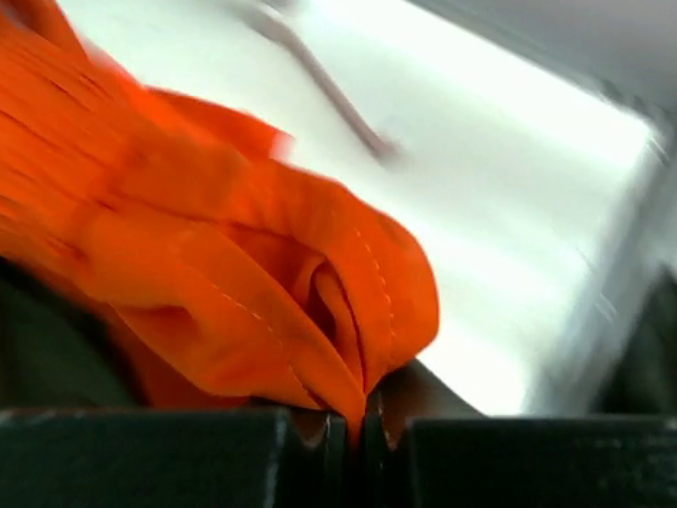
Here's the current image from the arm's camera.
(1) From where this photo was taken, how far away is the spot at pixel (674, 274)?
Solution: ~42.6 cm
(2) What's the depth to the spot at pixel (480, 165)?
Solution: ~46.9 cm
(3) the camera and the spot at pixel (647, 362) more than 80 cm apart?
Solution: nope
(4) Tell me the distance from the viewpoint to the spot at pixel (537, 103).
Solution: ~49.6 cm
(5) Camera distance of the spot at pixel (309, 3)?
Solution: ~53.4 cm
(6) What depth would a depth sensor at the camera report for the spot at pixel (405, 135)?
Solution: ~48.0 cm
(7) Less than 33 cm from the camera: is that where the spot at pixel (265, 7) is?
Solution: nope
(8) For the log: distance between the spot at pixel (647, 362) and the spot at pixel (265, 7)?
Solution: ~45.0 cm
